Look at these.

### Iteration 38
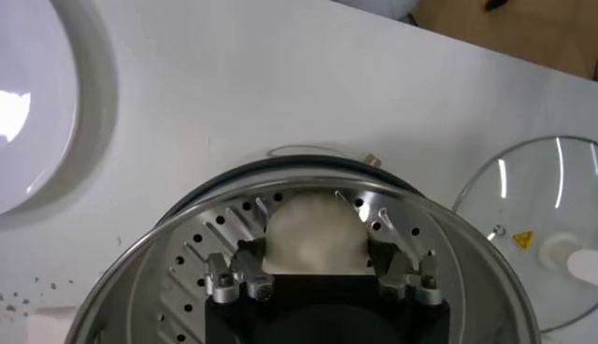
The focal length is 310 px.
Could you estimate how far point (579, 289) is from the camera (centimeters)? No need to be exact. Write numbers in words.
Forty-five centimetres


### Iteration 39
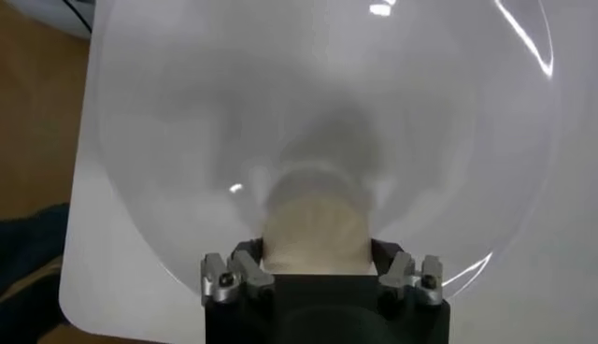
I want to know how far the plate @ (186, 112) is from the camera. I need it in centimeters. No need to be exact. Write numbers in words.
Twenty-two centimetres

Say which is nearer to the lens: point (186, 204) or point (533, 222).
Point (186, 204)

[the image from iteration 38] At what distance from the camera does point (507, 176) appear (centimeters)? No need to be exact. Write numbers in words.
Forty-one centimetres

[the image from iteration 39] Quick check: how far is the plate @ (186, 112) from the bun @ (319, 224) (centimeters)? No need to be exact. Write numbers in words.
Twelve centimetres

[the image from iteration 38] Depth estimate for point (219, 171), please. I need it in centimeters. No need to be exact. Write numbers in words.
Thirty-eight centimetres

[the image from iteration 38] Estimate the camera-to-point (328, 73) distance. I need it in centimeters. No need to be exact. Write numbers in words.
Thirty-seven centimetres

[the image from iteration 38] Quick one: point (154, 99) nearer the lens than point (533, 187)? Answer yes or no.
Yes

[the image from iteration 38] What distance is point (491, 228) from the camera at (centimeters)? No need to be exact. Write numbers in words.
Forty-two centimetres

